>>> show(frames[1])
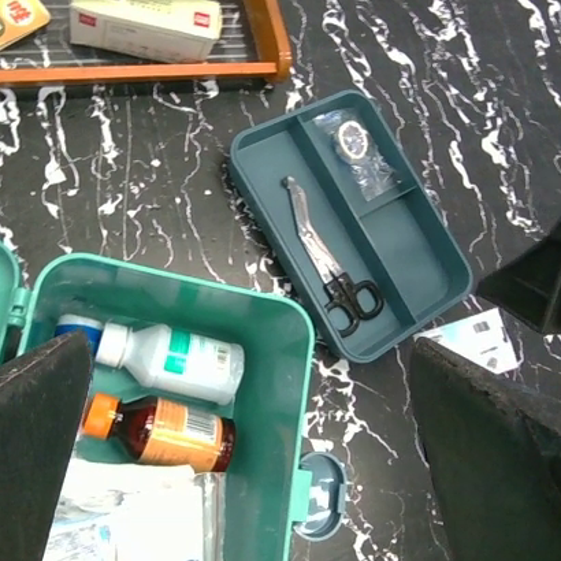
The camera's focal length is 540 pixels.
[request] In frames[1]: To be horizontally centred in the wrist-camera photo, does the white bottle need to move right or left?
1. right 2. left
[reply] 1.
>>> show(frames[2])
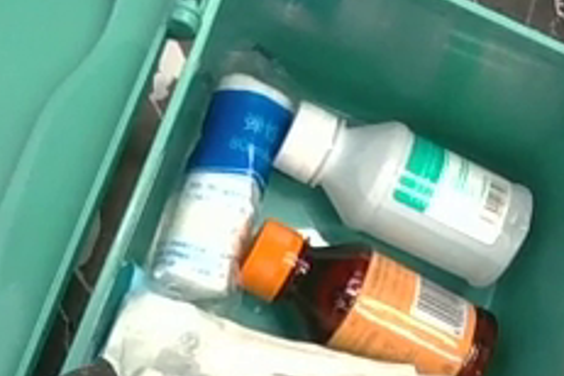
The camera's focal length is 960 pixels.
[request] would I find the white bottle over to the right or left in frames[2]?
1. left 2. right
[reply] 2.
